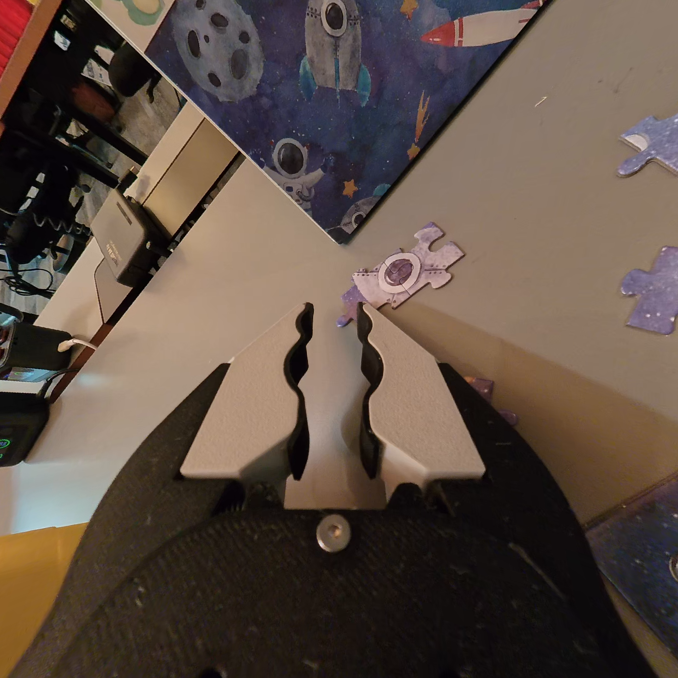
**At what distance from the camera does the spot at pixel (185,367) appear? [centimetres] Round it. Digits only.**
22

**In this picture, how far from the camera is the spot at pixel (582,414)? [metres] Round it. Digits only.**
0.10

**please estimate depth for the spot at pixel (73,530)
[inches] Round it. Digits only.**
7

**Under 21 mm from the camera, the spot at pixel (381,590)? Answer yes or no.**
No.

